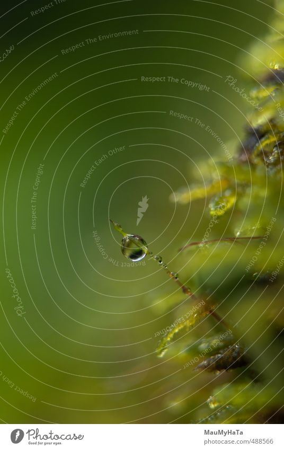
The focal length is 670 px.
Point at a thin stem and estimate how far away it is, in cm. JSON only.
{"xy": [165, 266], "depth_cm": 5.9}
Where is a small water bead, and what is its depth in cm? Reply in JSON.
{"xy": [134, 247], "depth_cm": 5.9}
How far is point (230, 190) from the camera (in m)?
0.055
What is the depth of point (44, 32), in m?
0.063
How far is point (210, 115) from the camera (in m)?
0.060
